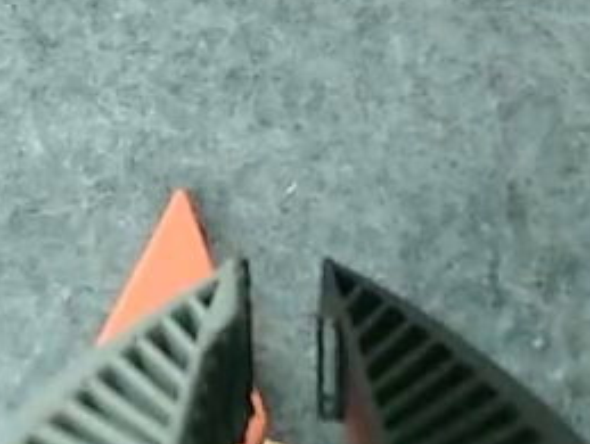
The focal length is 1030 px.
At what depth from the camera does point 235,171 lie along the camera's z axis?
0.210 metres

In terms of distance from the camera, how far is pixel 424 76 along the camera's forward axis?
21.8 centimetres

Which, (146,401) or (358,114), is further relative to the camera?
(358,114)

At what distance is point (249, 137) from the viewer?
0.213 m

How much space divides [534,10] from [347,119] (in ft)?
0.166

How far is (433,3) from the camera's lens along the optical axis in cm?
22.5

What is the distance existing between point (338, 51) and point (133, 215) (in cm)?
5.6

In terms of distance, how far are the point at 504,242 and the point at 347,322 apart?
0.087m

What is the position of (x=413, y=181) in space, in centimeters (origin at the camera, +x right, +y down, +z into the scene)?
(2.4, -0.8, 21.0)

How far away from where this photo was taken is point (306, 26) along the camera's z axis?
22.2 cm

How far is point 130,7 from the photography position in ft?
0.727

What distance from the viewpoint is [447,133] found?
21.4 centimetres

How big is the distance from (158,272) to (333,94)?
0.179 feet

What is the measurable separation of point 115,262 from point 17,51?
5.1 cm

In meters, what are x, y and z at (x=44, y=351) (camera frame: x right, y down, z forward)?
(-0.046, 0.024, 0.197)

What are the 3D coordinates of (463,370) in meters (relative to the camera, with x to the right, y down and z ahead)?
(0.018, 0.016, 0.111)

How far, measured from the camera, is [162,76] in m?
0.217

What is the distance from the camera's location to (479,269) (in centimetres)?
20.4

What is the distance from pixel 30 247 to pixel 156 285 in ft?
0.095
